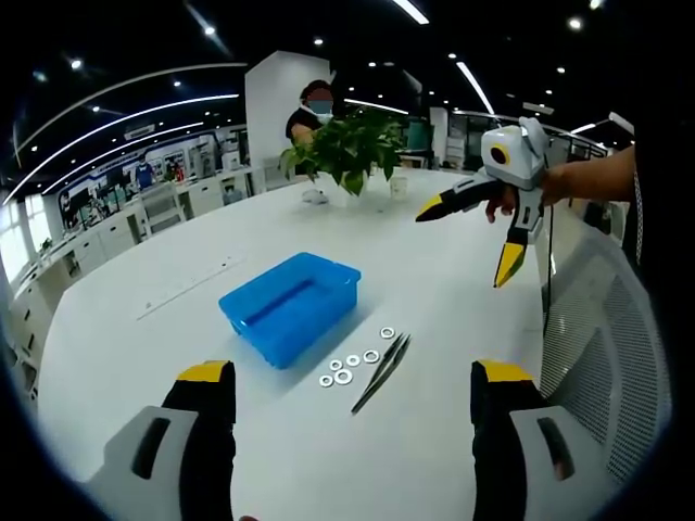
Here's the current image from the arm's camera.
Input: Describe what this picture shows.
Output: A white table in a large workshop-like room holds a blue plastic tray, metal washers, tweezers and a leafy potted plant, with a hand holding a yellow-tipped gripper on the right.
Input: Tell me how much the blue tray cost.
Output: I can't tell its price from the photo.
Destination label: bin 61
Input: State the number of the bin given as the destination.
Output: Bin 61
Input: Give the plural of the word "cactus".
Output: Cacti or cactuses
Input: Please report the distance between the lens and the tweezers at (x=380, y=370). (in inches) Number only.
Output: 9.2
